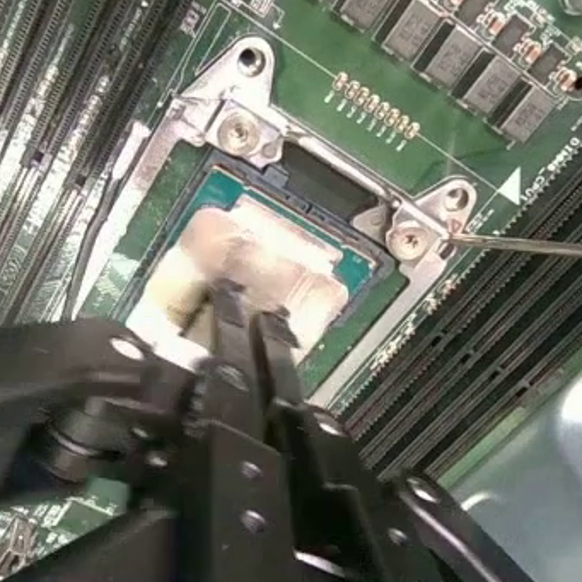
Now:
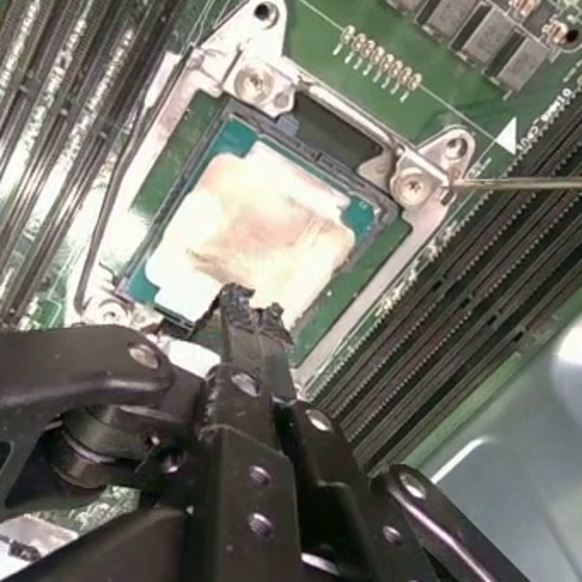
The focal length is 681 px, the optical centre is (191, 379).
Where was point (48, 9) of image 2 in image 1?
[16, 56]
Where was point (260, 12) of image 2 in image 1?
[245, 58]
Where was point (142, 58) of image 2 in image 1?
[119, 106]
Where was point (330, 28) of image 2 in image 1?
[321, 74]
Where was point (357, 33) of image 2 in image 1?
[350, 80]
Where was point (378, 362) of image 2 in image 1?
[373, 416]
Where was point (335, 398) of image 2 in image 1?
hidden
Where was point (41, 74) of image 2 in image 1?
[10, 123]
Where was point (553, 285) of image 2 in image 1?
[559, 339]
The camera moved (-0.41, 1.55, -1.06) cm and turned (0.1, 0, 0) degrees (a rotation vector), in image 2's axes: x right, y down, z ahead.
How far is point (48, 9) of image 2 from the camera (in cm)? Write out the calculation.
In image 1: (16, 56)
Lens distortion: small
Corrected for the turn = (16, 56) rotated by (-0.1, 0, 0) degrees = (16, 57)
Disparity in y = 57 - 9 = 48 px
Pixels from centre = 57 - 379 = -322 px
Depth = (focal length · move down - pixels from centre · move ahead) / disparity = (681 · 1.55 - (-322) · (-1.06)) / 48 = (1055.55 - 341.32) / 48 = 714.23 / 48 = 14.9 cm
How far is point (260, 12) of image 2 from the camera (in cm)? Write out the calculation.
In image 1: (245, 58)
Lens distortion: small
Corrected for the turn = (245, 58) rotated by (-0.1, 0, 0) degrees = (245, 59)
Disparity in y = 59 - 12 = 47 px
Pixels from centre = 59 - 379 = -320 px
Depth = (focal length · move down - pixels from centre · move ahead) / disparity = (681 · 1.55 - (-320) · (-1.06)) / 47 = (1055.55 - 339.2) / 47 = 716.35 / 47 = 15.2 cm
